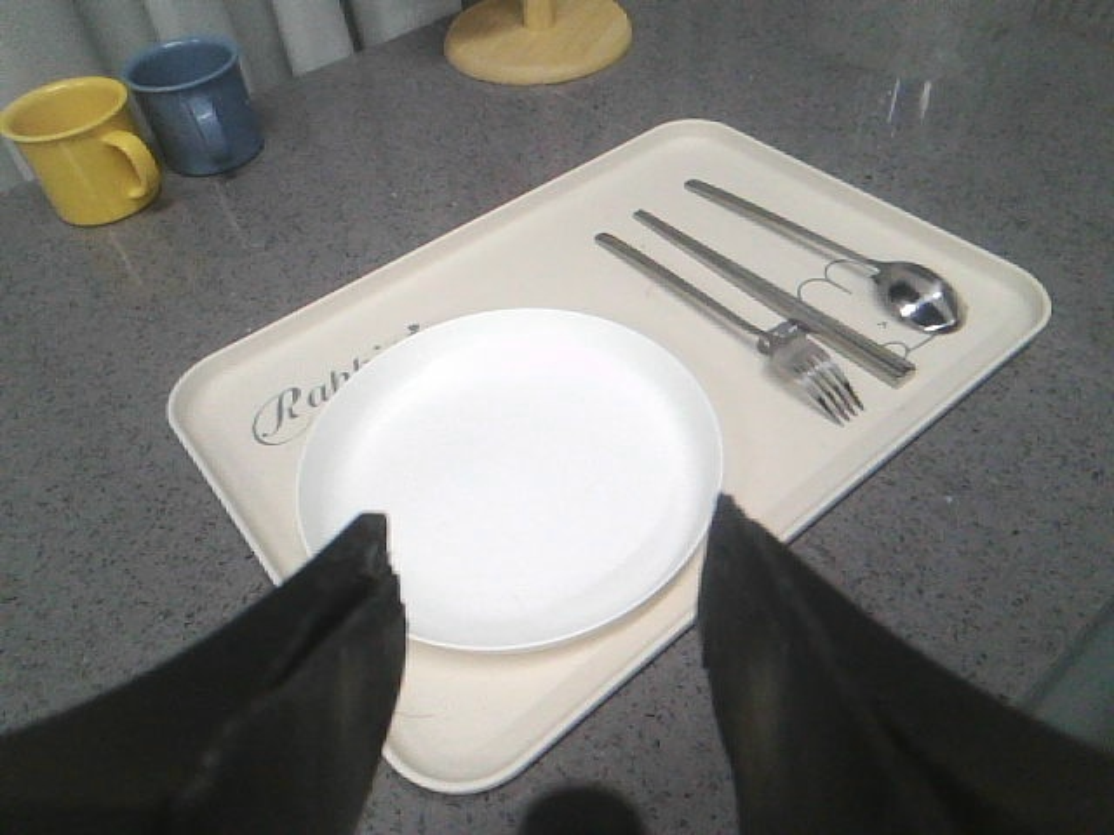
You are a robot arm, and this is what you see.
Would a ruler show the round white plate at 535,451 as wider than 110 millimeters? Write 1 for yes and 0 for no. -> 1
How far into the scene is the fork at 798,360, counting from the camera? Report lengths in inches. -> roughly 15.7 inches
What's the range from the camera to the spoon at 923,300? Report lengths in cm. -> roughly 42.9 centimeters
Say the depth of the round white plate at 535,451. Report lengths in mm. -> roughly 387 millimeters
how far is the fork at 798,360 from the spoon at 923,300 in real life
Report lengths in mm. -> roughly 83 millimeters
